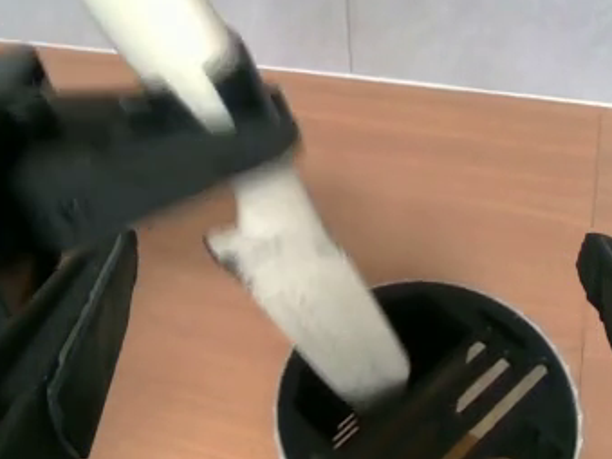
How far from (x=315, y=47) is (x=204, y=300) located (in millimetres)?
378

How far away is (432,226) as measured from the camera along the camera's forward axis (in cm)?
63.7

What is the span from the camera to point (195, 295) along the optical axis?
23.92 inches

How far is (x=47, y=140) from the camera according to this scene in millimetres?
187

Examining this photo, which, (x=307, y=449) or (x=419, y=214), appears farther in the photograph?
(x=419, y=214)

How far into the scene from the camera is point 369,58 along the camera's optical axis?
2.504 ft

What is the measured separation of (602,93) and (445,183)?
0.207 m

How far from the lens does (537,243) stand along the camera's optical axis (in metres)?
0.600

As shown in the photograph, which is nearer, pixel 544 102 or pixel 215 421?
pixel 215 421

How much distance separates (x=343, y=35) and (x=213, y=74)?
2.032 ft

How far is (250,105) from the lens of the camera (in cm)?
17.7

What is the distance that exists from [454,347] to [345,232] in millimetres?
350

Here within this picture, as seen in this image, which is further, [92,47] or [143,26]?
[92,47]

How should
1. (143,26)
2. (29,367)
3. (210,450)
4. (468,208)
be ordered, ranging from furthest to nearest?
(468,208), (210,450), (143,26), (29,367)

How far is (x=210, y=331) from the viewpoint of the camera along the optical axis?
22.47 inches

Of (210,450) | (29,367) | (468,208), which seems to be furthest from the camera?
(468,208)

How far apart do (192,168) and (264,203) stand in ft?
0.125

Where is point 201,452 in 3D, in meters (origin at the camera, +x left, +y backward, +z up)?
(0.088, -0.482, -0.187)

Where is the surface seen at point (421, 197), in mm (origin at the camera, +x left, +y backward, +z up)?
(-131, -672, 34)

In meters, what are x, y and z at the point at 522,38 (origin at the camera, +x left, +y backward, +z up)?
(-0.244, -0.669, 0.213)

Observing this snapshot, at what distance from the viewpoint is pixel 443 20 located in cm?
68.9

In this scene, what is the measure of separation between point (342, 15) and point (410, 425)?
23.11 inches

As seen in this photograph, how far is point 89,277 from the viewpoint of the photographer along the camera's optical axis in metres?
0.105
